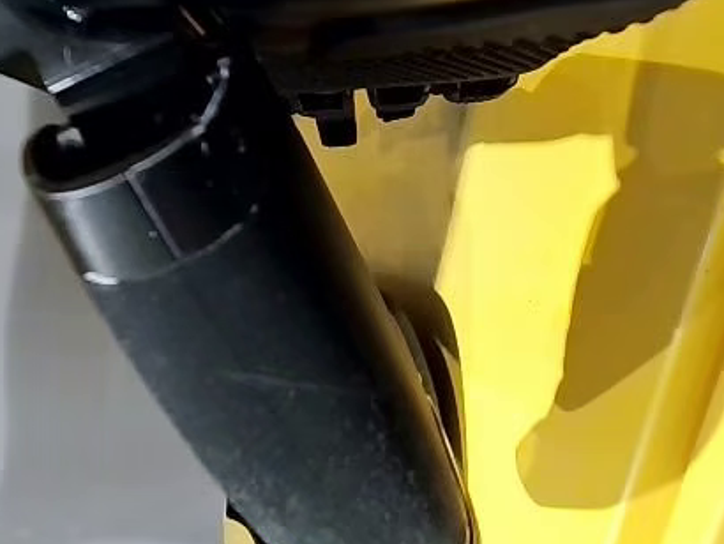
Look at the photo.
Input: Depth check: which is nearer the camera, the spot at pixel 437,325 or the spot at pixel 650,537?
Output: the spot at pixel 650,537
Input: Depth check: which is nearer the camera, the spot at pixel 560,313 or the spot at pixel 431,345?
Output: the spot at pixel 560,313
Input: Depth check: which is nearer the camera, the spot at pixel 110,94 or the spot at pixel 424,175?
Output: the spot at pixel 110,94
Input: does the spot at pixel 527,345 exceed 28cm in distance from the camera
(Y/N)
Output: N
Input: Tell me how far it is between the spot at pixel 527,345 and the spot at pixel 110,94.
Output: 12.9cm
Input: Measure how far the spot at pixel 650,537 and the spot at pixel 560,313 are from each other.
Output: 5.1cm
